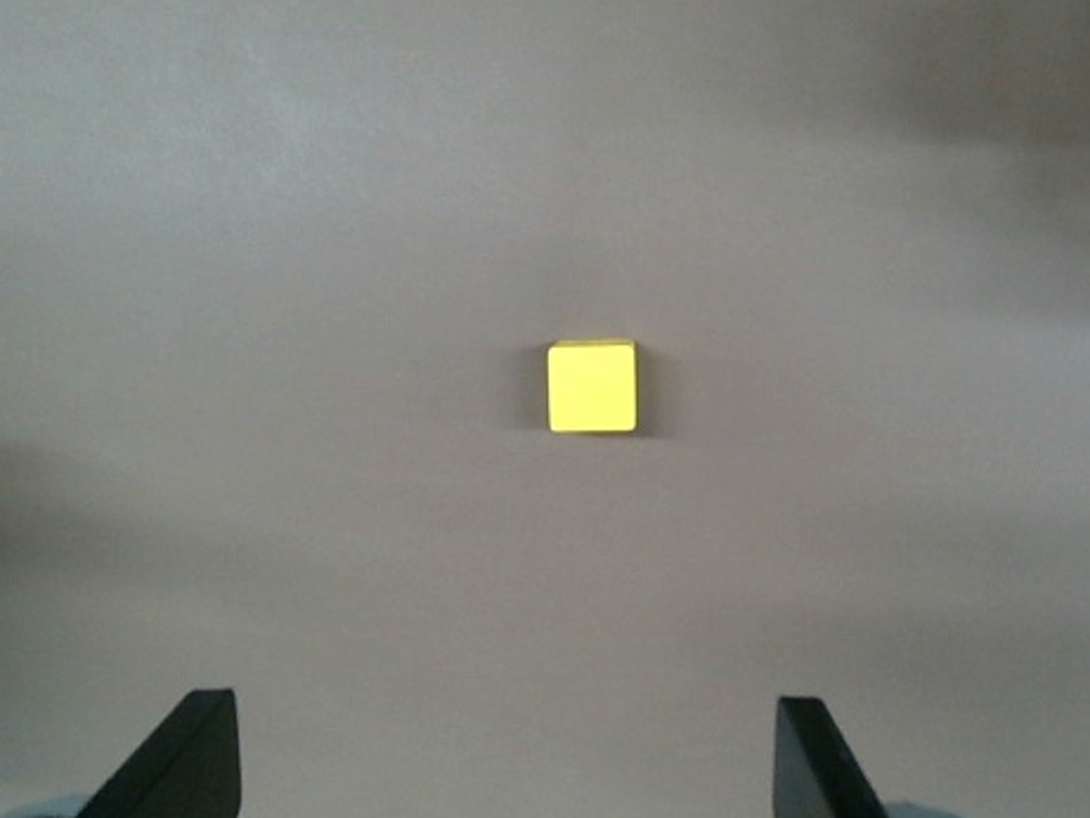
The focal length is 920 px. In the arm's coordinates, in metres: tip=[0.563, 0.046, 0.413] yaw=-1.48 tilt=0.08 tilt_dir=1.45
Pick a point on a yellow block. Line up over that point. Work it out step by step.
Yellow block: pixel (594, 372)
Where the gripper would land: (604, 426)
Error right in the image ~ -0.005 m
Error up in the image ~ 0.032 m
Image right, in the arm's axes = (cos(yaw), sin(yaw)) = (cos(-1.48), sin(-1.48)) = (0.091, -0.996)
Image up, in the arm's axes = (-sin(yaw), cos(yaw)) = (0.996, 0.091)
Move = error right * image right + error up * image up = -0.005 * (0.091, -0.996) + 0.032 * (0.996, 0.091) = (0.031, 0.008) m
Goal = tip + move = (0.563, 0.046) + (0.031, 0.008) = (0.594, 0.054) m
Length of the move = sqrt(0.031**2 + 0.008**2) = 0.032 m
Lined up before the move (within 0.02 m)? 0.032 >= 0.02, so no
